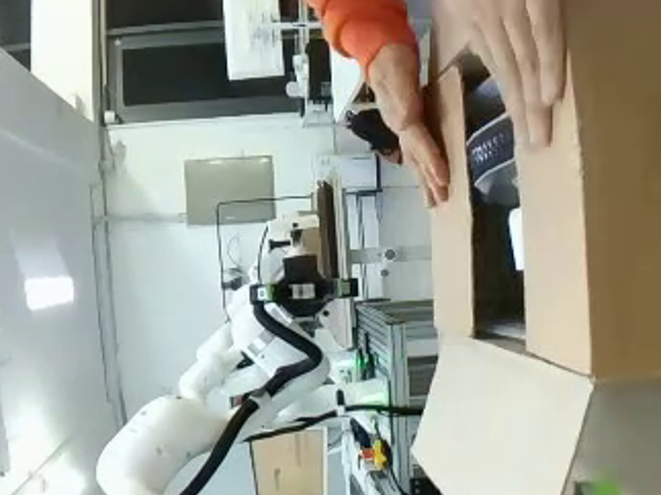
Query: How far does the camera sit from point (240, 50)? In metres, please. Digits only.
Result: 4.31
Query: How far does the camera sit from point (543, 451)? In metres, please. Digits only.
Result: 0.43
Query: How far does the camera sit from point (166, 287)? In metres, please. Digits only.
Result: 5.38
